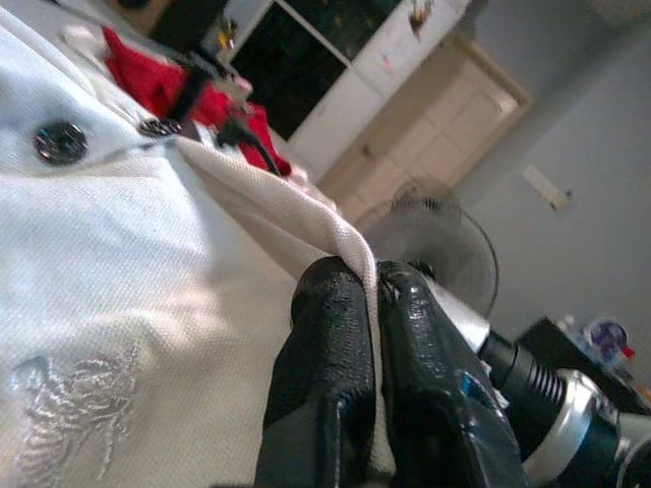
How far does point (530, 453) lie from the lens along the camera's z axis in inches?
8.36

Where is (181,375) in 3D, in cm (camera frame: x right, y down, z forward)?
(-3.0, 2.7, 8.4)

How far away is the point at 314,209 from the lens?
0.091m

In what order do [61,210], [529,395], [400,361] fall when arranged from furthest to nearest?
[529,395] → [61,210] → [400,361]

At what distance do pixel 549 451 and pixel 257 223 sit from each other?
0.200 metres

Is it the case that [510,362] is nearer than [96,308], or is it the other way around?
[96,308]

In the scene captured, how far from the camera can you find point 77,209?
9.0 centimetres

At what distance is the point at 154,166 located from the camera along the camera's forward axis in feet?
0.355

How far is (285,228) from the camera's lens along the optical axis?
0.325 ft

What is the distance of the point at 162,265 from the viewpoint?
3.83 inches

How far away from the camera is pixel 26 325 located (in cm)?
7.6

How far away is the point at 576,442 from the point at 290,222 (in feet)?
0.670

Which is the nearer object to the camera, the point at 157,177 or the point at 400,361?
the point at 400,361

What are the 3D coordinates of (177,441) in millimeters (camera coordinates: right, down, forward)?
(-28, 36, 76)

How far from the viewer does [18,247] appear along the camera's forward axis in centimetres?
8.1

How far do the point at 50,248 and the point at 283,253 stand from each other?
0.161ft

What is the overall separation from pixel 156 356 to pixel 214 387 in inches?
0.54

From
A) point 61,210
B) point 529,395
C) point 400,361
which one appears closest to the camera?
point 400,361

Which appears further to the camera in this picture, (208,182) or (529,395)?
(529,395)

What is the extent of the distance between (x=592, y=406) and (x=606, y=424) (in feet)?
0.034

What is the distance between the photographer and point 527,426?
0.699 feet

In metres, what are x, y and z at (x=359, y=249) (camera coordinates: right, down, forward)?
(0.006, 0.001, 0.084)

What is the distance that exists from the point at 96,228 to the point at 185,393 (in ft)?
0.137
